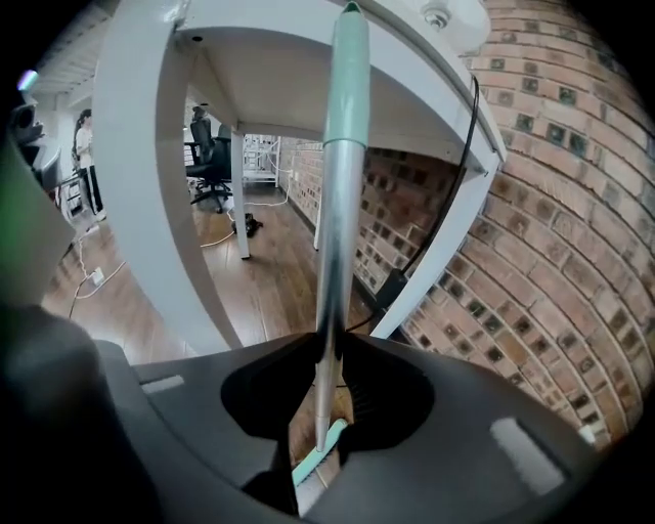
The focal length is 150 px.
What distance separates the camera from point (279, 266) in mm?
899

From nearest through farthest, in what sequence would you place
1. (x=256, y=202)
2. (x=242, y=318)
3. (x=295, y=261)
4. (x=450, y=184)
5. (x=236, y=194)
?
(x=450, y=184), (x=242, y=318), (x=236, y=194), (x=295, y=261), (x=256, y=202)

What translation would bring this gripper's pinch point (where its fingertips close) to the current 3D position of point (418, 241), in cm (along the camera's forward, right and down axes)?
(37.4, 30.9, -11.1)

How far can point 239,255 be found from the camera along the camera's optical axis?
36.01 inches

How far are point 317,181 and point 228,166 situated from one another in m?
1.010

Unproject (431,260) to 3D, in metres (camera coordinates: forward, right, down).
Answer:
(0.357, 0.265, 0.006)

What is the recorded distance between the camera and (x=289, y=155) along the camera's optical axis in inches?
69.23

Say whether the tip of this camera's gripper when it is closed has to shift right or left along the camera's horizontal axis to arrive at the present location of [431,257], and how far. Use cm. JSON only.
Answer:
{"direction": "right", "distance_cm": 27.0}

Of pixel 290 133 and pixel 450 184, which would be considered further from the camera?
pixel 290 133

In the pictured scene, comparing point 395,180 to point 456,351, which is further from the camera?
point 395,180

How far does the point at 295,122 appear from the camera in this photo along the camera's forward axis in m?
0.494

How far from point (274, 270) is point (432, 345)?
83.5 centimetres

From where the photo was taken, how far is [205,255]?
2.791 ft

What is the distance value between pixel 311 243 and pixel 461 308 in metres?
1.006

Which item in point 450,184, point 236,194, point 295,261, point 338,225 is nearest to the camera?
point 338,225

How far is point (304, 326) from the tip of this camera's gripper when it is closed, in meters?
0.571

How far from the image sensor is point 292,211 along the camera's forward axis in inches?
65.81

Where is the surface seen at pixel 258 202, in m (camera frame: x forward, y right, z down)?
(1.768, -0.879, -0.699)

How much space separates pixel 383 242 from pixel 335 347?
588 mm

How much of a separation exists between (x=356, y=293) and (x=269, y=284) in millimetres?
465

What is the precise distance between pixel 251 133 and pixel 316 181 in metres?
0.629

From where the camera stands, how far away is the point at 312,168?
116.8cm

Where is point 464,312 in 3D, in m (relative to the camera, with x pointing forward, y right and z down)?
(0.355, 0.398, 0.161)

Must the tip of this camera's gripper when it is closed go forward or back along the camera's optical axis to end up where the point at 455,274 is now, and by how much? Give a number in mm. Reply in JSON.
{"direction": "forward", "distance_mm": 271}

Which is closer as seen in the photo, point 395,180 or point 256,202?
point 395,180

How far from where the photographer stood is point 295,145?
4.930 ft

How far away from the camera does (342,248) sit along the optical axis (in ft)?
0.255
